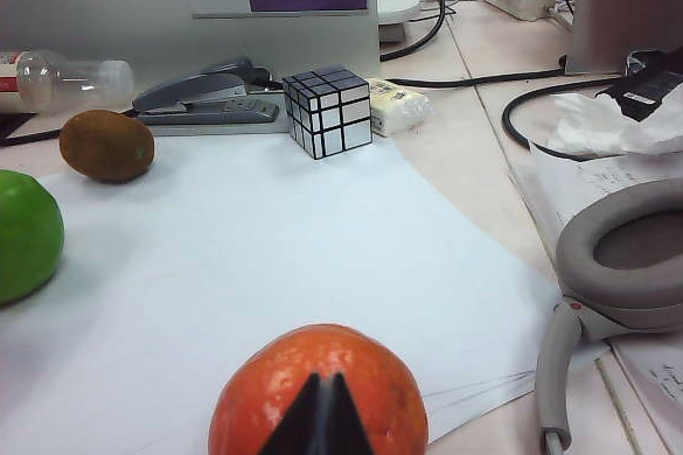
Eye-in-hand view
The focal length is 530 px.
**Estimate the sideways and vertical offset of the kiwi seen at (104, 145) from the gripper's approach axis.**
The alignment correction needed for the kiwi seen at (104, 145) in the end effector's frame is 20.7 centimeters to the left and 11.6 centimeters down.

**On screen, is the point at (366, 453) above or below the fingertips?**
In the shot, the point at (366, 453) is below the fingertips.

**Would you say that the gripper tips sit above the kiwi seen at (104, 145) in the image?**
No.

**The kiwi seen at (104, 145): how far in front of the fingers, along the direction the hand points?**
Around 29.7 centimeters forward.

